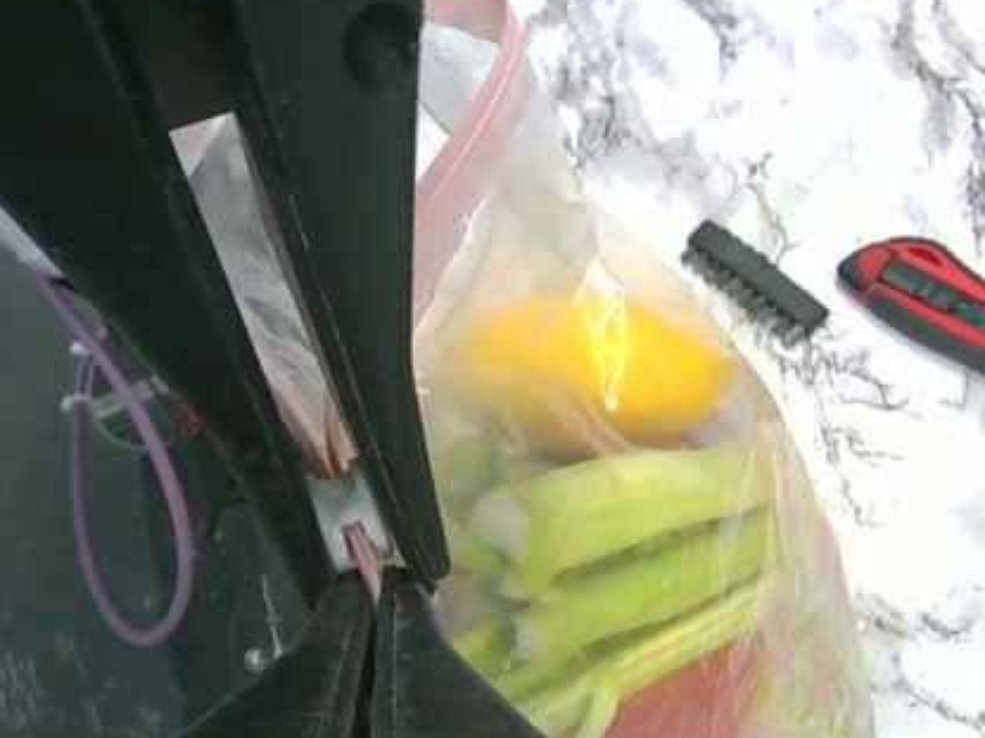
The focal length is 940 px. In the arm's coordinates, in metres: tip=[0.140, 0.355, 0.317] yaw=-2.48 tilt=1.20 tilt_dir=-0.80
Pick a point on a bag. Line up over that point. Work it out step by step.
Bag: at (644, 589)
Spot straight below the gripper: (383, 588)
Error right in the picture ≈ 0.037 m
Error up in the picture ≈ 0.009 m
Picture right, in the arm's axes = (cos(yaw), sin(yaw)) = (cos(-2.48), sin(-2.48)) = (-0.789, -0.614)
Picture up, in the arm's axes = (-sin(yaw), cos(yaw)) = (0.614, -0.789)
Move = error right × picture right + error up × picture up = 0.037 × (-0.789, -0.614) + 0.009 × (0.614, -0.789) = (-0.024, -0.030) m
New position = tip + move = (0.140, 0.355) + (-0.024, -0.030) = (0.116, 0.325) m
Distance to move = √((-0.024)² + (-0.030)²) = 0.038 m
Lined up before the move (within 0.02 m)? 0.038 ≥ 0.02, so no
